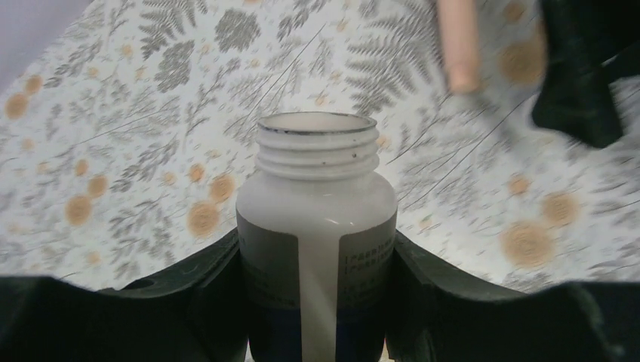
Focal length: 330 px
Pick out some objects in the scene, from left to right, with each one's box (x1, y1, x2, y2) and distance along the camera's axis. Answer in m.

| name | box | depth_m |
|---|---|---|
| light wooden stick | [437, 0, 480, 94] | 0.300 |
| black plastic part | [531, 0, 640, 148] | 0.177 |

